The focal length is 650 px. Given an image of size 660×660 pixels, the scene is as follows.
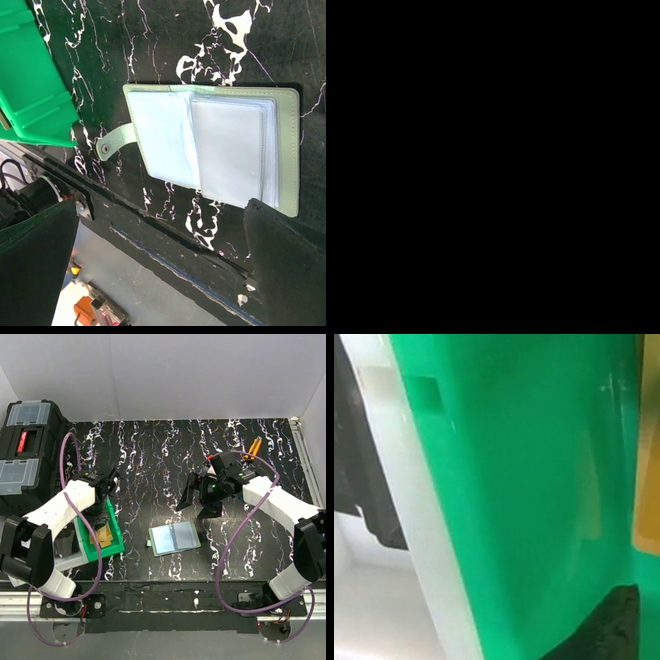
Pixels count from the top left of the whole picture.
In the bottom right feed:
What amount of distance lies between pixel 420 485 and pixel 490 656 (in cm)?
4.7

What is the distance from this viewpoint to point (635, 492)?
7.40 inches

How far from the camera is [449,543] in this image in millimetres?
138

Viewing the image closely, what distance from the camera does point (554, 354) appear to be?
0.469ft

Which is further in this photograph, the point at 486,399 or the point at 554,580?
the point at 554,580

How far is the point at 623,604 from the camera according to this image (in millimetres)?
132

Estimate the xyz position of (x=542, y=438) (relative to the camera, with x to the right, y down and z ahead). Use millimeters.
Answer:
(10, -13, 145)

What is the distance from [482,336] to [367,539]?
16.3 centimetres

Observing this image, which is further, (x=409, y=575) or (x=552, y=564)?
(x=409, y=575)

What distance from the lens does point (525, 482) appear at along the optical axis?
14.2 centimetres

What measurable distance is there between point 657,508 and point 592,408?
0.04 meters

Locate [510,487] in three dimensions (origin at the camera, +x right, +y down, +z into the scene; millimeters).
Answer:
(3, -2, 137)

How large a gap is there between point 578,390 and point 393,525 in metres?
0.10

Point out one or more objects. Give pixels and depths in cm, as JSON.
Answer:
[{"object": "green bin", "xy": [498, 463], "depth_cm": 13.1}]

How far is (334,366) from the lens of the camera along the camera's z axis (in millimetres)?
214

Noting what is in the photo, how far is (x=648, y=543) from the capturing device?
0.636 feet

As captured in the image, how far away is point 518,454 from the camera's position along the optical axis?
0.14m

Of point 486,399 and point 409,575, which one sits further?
point 409,575
